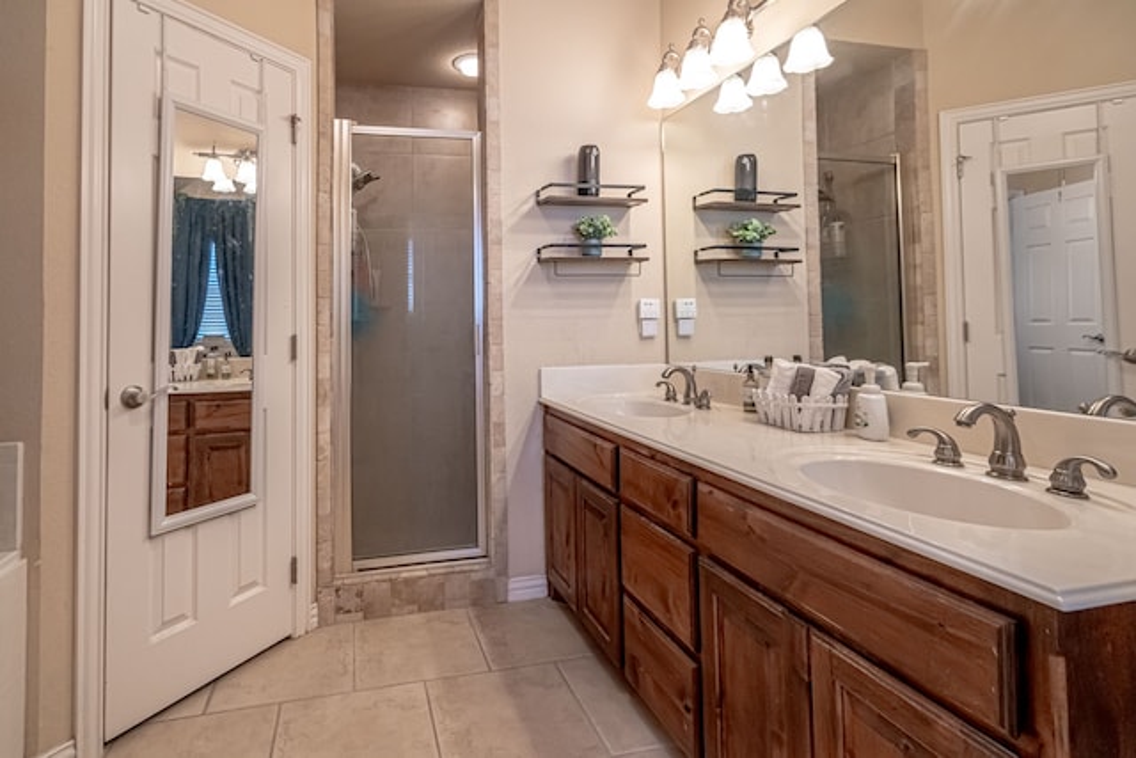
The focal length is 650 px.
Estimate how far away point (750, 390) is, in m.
2.223
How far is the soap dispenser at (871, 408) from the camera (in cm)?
163.0
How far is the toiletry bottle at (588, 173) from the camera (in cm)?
273.6
